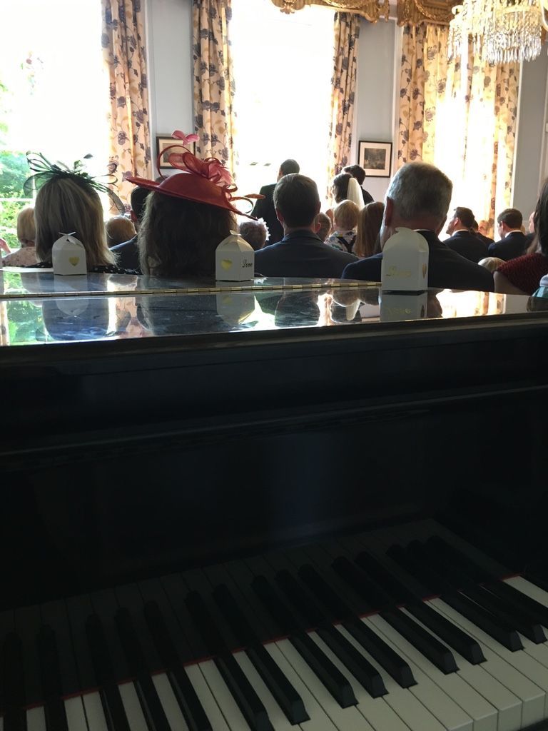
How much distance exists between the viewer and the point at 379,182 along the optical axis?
8578 mm

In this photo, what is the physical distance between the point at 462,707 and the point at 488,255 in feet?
16.5

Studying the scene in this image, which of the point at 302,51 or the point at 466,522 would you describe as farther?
the point at 302,51

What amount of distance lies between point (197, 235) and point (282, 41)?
6490mm

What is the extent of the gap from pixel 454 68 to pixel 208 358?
9.14m

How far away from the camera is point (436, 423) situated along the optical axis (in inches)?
37.8

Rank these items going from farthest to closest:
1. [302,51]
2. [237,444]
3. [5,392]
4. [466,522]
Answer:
[302,51]
[466,522]
[237,444]
[5,392]

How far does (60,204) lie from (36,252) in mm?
724

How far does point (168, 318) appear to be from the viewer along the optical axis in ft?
3.12

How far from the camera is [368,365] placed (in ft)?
2.88

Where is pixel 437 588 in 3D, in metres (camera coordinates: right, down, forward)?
(0.24, 0.32, 0.94)

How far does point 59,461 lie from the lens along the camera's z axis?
0.73m

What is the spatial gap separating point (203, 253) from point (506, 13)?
3.93 meters

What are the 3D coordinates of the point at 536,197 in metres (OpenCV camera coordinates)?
(3.86, -2.47, 9.52)

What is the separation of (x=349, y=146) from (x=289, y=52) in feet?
4.36

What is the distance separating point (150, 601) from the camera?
82 cm

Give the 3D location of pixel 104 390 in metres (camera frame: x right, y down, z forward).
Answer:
(-0.19, 0.03, 0.74)

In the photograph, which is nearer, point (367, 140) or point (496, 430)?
point (496, 430)

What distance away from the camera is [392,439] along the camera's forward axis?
934mm

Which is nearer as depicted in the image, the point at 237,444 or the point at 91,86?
the point at 237,444

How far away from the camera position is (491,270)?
13.3 ft

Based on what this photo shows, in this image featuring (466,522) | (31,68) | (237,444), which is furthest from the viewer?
(31,68)

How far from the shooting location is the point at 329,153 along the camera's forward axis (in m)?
8.08
